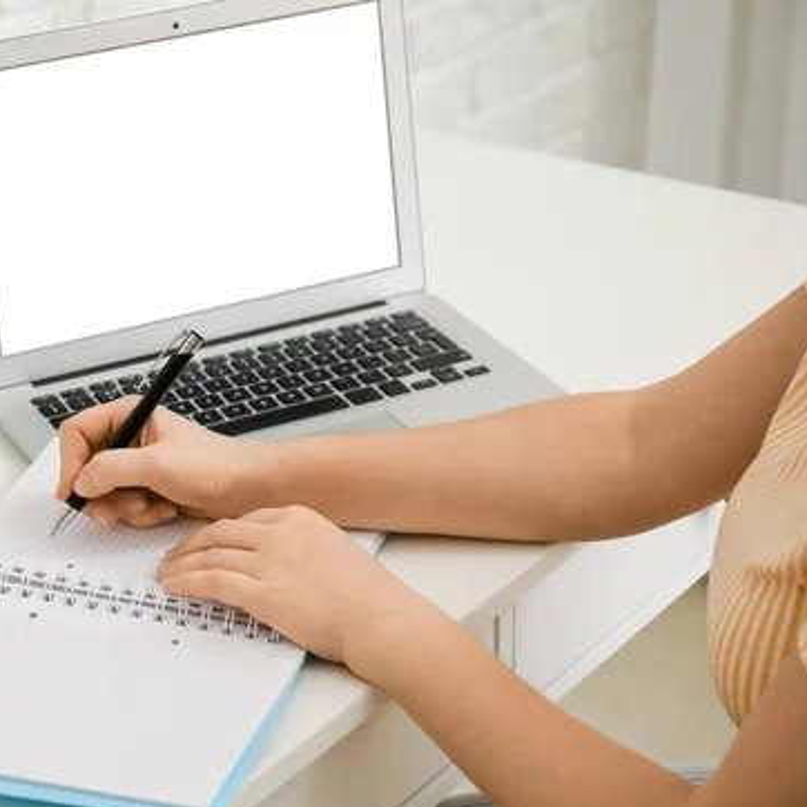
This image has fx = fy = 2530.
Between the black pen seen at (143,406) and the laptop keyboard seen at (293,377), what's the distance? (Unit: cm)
14.7
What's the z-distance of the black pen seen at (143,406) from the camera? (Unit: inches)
46.3
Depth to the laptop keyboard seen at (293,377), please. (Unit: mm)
1302
